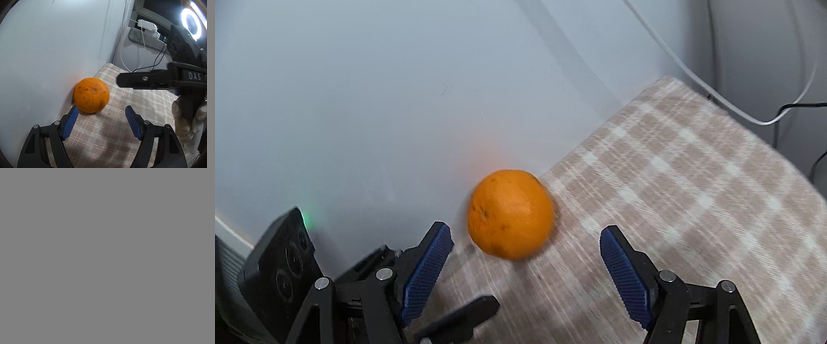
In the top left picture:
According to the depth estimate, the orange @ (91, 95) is 14 cm from the camera.
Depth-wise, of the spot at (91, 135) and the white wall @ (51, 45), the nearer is the white wall @ (51, 45).
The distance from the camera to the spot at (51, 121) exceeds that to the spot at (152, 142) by 6 cm.
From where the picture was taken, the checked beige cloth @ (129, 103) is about 20 cm away.
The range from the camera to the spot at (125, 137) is 13 cm.
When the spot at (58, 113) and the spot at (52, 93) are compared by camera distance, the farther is the spot at (58, 113).
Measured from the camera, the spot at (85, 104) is 13 cm away.
